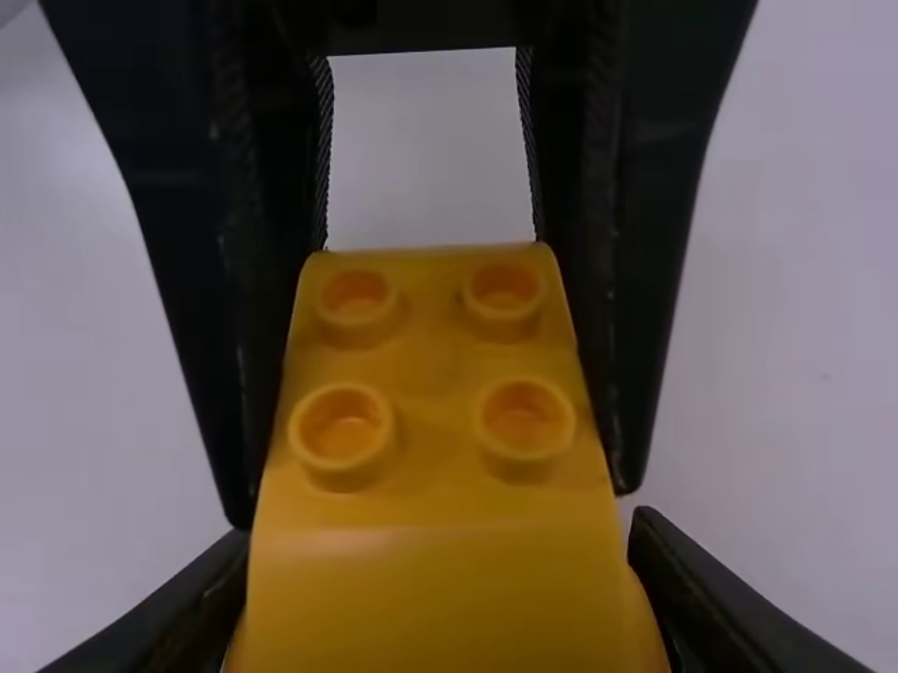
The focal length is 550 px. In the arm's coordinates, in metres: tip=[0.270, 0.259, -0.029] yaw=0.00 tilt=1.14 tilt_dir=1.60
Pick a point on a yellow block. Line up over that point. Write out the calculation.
Yellow block: at (438, 533)
Where the gripper would land: (454, 544)
Offset right in the picture ≈ 0.001 m
Offset up in the picture ≈ -0.014 m
Picture right, in the arm's axes = (cos(yaw), sin(yaw)) = (cos(0.00), sin(0.00)) = (1.000, 0.000)
Picture up, in the arm's axes = (-sin(yaw), cos(yaw)) = (0.000, 1.000)
Move = offset right × picture right + offset up × picture up = 0.001 × (1.000, 0.000) + (-0.014) × (0.000, 1.000) = (0.001, -0.014) m
New position = tip + move = (0.270, 0.259) + (0.001, -0.014) = (0.271, 0.245) m
Length of the move = √(0.001² + (-0.014)²) = 0.014 m
Lined up before the move (within 0.02 m)? 0.014 < 0.02, so yes
